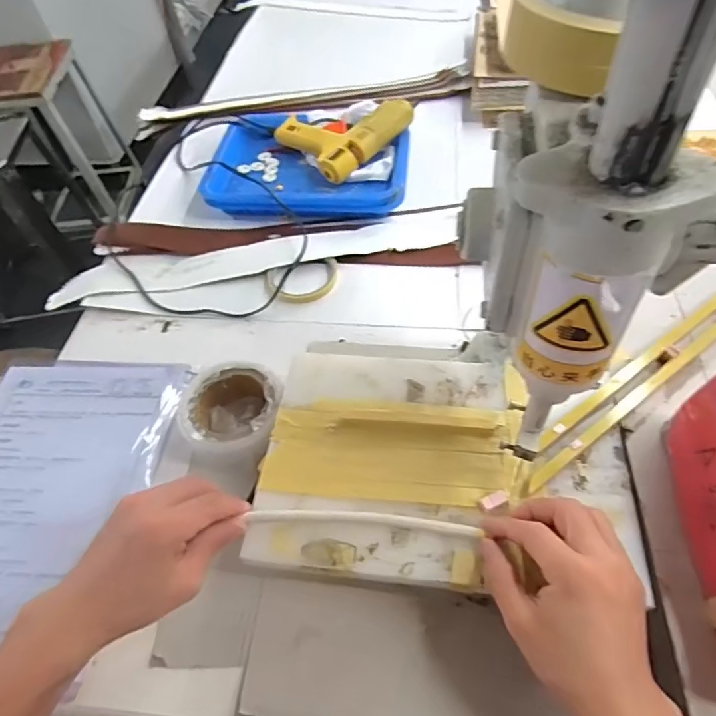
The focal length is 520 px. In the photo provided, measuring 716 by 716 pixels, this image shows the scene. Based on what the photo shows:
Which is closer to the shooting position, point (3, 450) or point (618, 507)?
point (618, 507)

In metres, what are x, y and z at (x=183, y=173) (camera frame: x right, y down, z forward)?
(-0.268, -0.285, 0.799)

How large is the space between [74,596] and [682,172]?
41.5cm

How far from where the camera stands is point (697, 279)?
21.31 inches

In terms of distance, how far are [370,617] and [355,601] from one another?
1.7 centimetres

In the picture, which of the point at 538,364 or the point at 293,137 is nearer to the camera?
the point at 538,364

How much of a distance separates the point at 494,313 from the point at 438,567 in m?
0.203

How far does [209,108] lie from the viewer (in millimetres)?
885

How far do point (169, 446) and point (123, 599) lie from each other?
8.08 inches

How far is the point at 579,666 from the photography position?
31.3 cm

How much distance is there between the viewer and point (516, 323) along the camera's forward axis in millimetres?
299

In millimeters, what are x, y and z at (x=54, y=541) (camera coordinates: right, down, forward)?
(-275, 166, 487)

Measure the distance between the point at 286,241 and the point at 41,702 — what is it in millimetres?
514

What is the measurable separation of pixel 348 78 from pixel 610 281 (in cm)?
122.1

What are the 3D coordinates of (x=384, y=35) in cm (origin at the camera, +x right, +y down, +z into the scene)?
(6.3, -76.0, 120.6)

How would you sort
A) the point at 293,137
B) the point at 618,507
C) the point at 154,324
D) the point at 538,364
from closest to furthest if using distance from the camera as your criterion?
the point at 538,364
the point at 618,507
the point at 154,324
the point at 293,137

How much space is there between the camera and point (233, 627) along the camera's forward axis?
43.4cm

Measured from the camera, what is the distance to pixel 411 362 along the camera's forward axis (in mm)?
504

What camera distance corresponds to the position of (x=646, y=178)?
0.209 metres

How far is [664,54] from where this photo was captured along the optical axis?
0.173 m

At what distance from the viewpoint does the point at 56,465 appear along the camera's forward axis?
0.528 metres

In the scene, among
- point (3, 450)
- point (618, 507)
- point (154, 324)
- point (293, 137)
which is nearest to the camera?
point (618, 507)

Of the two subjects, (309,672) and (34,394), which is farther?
(34,394)
